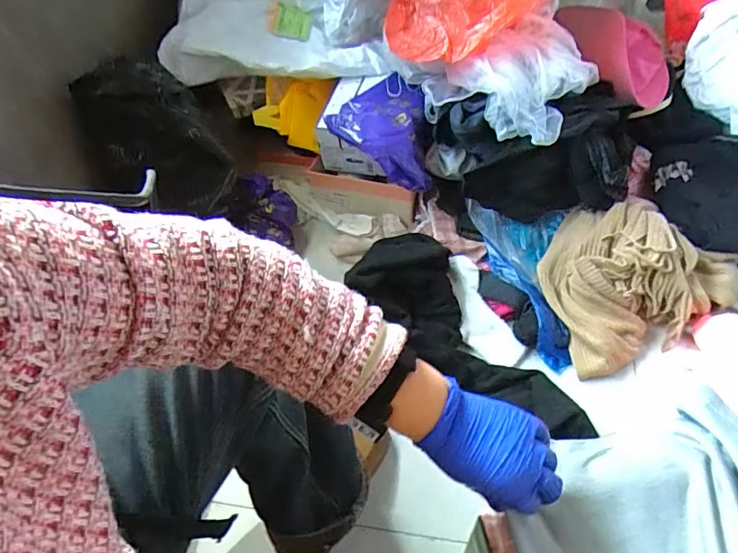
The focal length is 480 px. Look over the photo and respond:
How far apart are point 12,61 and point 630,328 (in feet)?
4.166

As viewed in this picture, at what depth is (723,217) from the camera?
2.949 ft

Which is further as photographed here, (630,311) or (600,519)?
(630,311)

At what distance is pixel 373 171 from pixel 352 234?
0.495ft

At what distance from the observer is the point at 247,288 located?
1.121ft

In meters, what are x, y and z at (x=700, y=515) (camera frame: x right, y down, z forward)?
(0.307, 0.220, 0.429)

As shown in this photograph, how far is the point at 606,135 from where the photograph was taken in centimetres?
86.7

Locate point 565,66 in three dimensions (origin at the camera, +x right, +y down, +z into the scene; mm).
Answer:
(342, -364, 818)

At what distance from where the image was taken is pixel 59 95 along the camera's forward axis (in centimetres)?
97.8

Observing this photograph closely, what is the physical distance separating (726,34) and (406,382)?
1.218 metres

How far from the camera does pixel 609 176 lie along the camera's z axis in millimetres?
907

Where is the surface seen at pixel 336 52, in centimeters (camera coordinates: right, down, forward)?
(-7.8, -53.8, 115.9)

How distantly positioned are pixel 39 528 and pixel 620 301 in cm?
89.7

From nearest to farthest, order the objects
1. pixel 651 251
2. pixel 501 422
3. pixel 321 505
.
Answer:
pixel 501 422, pixel 321 505, pixel 651 251

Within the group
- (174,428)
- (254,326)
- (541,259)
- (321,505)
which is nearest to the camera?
(254,326)

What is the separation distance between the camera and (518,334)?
92.9 cm

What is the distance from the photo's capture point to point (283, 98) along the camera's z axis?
1.133 metres

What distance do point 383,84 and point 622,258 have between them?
60.8 cm

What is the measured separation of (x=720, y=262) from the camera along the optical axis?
914 mm

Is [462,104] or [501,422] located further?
[462,104]

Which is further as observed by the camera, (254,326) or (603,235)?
(603,235)

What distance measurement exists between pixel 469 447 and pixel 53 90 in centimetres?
104.3

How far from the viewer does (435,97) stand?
0.970m
